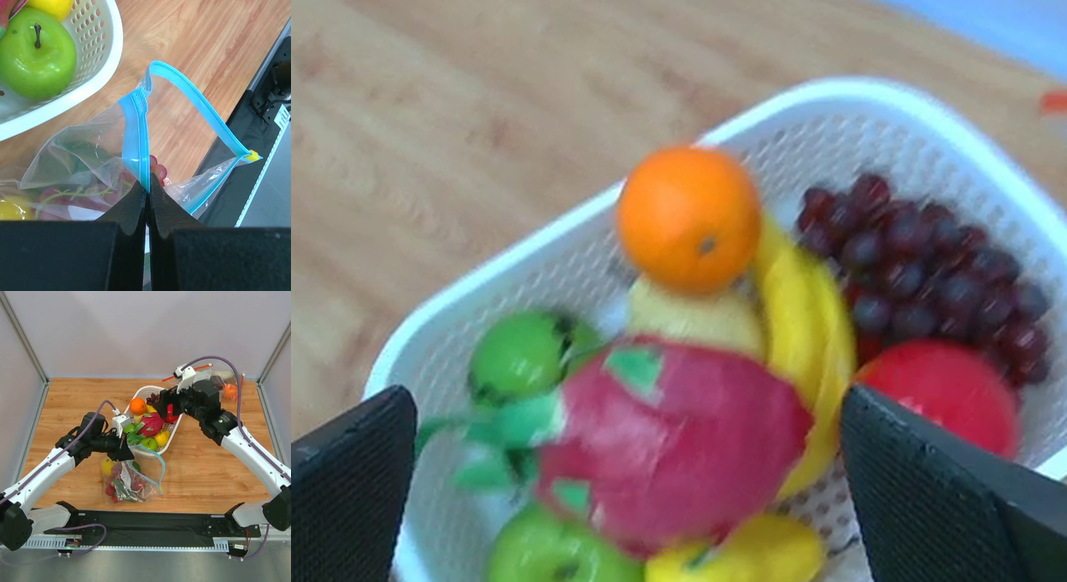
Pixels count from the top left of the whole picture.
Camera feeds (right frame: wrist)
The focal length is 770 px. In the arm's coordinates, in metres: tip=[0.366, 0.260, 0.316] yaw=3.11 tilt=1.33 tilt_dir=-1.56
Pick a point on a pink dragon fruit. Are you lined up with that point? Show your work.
Pink dragon fruit: at (673, 439)
Spot straight below the gripper: (702, 564)
Error right in the image ~ -0.005 m
Error up in the image ~ 0.038 m
Image right, in the arm's axes = (cos(yaw), sin(yaw)) = (cos(3.11), sin(3.11)) = (-1.000, 0.032)
Image up, in the arm's axes = (-sin(yaw), cos(yaw)) = (-0.032, -1.000)
Move = error right * image right + error up * image up = -0.005 * (-1.000, 0.032) + 0.038 * (-0.032, -1.000) = (0.004, -0.038) m
Goal = tip + move = (0.366, 0.260) + (0.004, -0.038) = (0.370, 0.222) m
Distance to move = sqrt(0.004**2 + (-0.038)**2) = 0.038 m
Lined up (within 0.02 m)? 0.038 >= 0.02, so no
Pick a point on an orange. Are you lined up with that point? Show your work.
Orange: at (689, 216)
Spot straight below the gripper: (702, 564)
Error right in the image ~ 0.002 m
Error up in the image ~ 0.151 m
Image right, in the arm's axes = (cos(yaw), sin(yaw)) = (cos(3.11), sin(3.11)) = (-1.000, 0.032)
Image up, in the arm's axes = (-sin(yaw), cos(yaw)) = (-0.032, -1.000)
Move = error right * image right + error up * image up = 0.002 * (-1.000, 0.032) + 0.151 * (-0.032, -1.000) = (-0.007, -0.151) m
Goal = tip + move = (0.366, 0.260) + (-0.007, -0.151) = (0.359, 0.109) m
Distance to move = sqrt((-0.007)**2 + (-0.151)**2) = 0.151 m
Lined up (within 0.02 m)? 0.151 >= 0.02, so no
